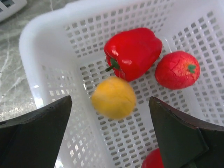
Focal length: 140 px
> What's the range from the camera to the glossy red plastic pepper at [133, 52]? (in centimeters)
19.2 cm
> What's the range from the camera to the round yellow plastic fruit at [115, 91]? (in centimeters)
19.1 cm
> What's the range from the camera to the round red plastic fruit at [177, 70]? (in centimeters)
20.6 cm
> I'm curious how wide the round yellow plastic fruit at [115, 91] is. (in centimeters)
6.3 cm
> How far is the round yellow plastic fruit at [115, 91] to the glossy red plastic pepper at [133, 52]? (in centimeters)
5.9 cm
